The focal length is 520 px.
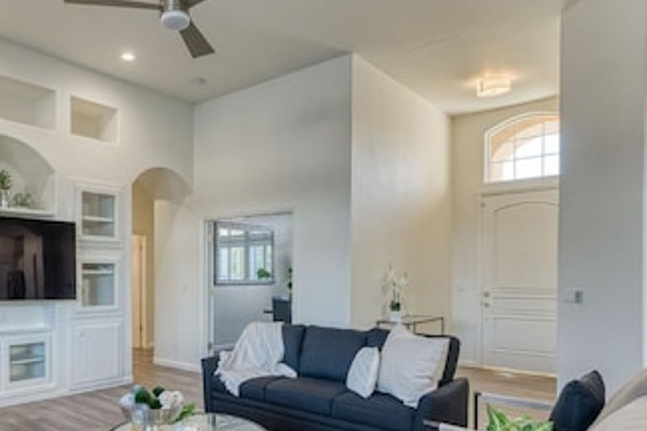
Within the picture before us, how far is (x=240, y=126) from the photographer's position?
6.47m

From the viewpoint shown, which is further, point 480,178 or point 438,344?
point 480,178

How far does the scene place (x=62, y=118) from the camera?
513 cm

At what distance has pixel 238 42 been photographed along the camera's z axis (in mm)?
5209

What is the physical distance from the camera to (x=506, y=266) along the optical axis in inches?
298

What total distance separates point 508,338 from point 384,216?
2665mm

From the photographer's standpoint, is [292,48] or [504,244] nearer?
[292,48]

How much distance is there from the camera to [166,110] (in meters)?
6.46

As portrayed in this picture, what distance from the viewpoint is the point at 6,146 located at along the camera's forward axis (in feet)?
15.8

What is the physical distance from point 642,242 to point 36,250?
4.96 m

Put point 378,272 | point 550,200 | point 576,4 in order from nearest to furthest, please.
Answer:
point 576,4, point 378,272, point 550,200

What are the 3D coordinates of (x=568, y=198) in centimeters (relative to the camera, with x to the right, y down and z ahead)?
(187, -8, 484)

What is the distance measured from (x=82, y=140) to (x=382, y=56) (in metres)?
3.22

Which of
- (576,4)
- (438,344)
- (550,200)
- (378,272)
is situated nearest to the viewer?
(438,344)

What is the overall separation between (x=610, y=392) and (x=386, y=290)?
232 centimetres

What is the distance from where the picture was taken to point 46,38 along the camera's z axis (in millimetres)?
4746

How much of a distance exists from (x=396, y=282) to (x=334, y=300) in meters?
1.00

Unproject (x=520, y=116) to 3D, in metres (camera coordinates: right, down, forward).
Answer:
(2.39, -1.19, 7.79)

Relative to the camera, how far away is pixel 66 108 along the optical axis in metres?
5.20

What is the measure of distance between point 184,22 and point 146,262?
660cm

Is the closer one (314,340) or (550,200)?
(314,340)

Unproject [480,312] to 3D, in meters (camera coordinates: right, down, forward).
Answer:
(2.02, 1.38, 7.67)

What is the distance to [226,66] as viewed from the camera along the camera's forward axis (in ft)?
18.9
